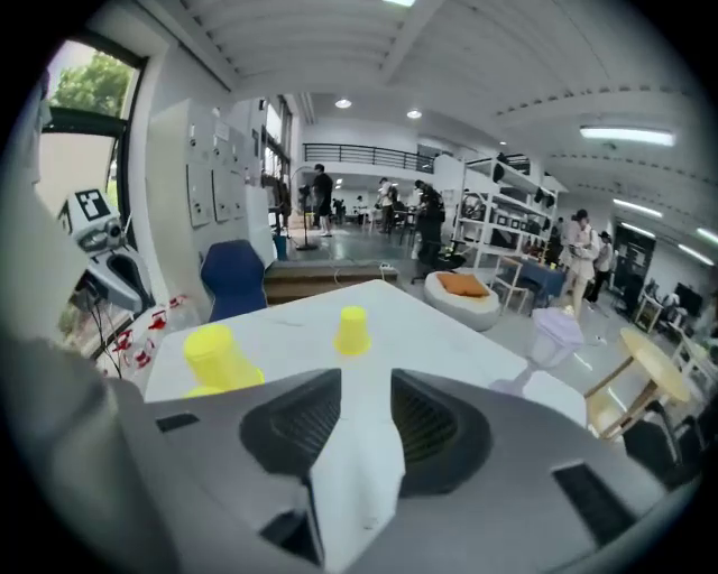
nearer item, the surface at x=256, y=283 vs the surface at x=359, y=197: surface at x=256, y=283
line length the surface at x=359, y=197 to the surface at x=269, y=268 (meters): 3.86
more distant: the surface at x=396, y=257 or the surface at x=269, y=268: surface at x=396, y=257
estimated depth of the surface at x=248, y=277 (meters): 1.08
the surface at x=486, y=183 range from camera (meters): 4.22
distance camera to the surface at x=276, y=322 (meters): 0.38
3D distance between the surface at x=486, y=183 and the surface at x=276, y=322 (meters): 6.51
